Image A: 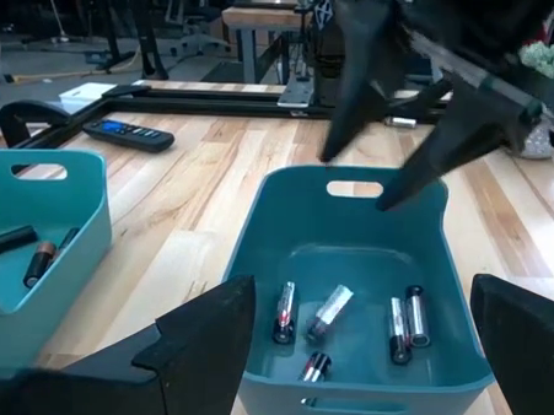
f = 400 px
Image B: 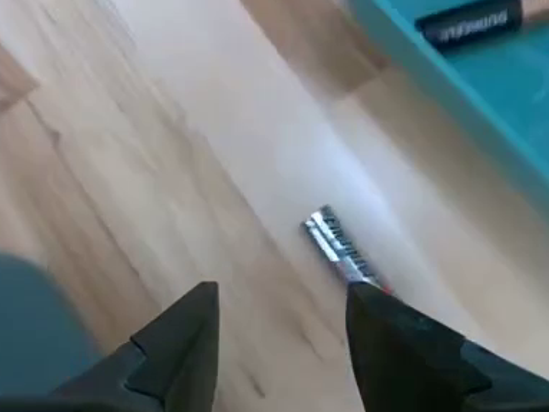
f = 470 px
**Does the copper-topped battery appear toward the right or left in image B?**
right

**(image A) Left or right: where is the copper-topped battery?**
left

